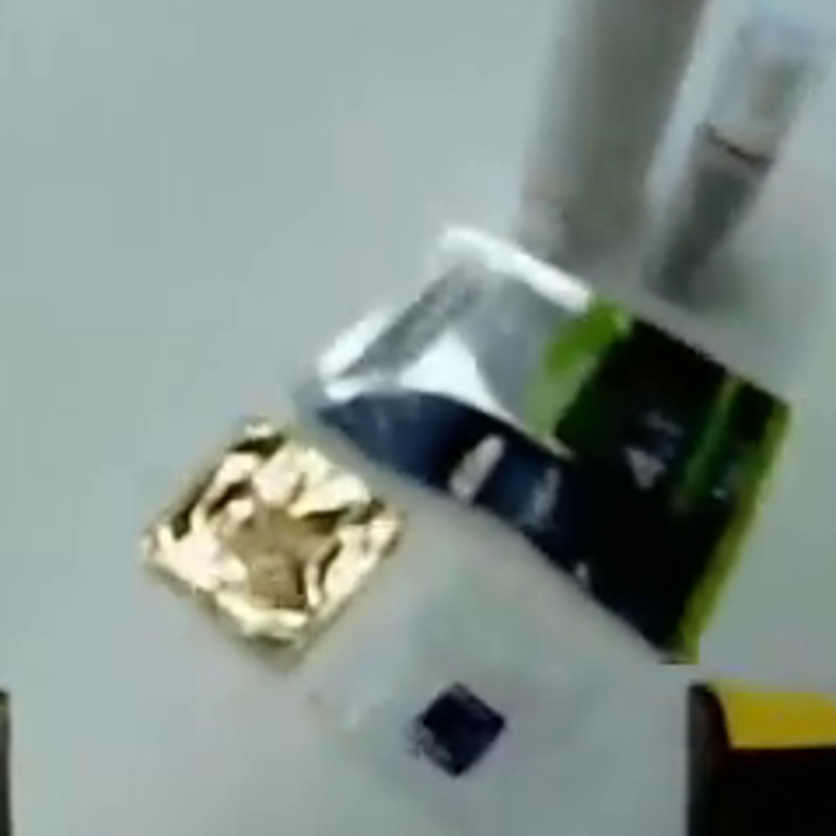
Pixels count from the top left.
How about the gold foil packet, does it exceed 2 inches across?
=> yep
